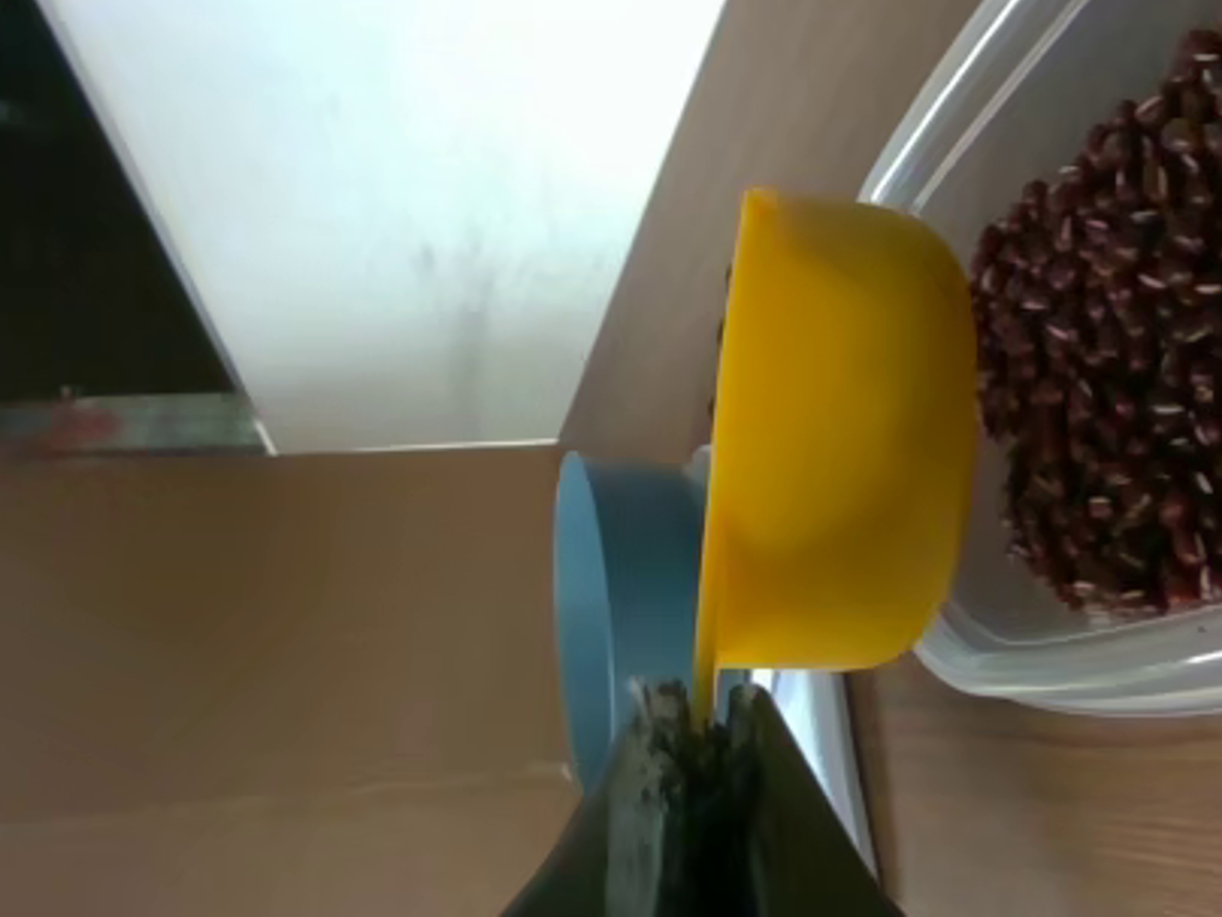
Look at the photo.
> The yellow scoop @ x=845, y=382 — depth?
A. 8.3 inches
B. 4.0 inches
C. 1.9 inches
B
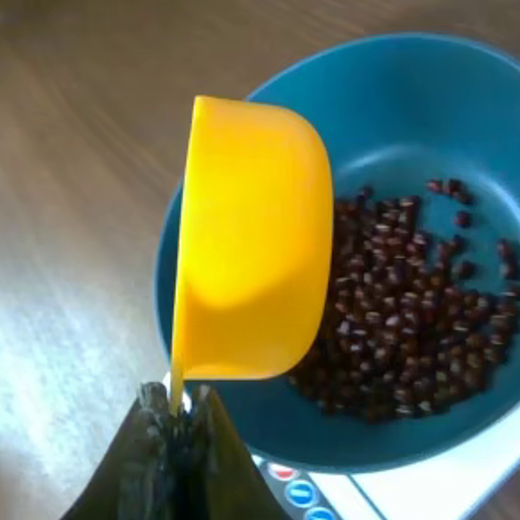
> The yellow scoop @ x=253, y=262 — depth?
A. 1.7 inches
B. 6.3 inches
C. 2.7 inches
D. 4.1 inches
D
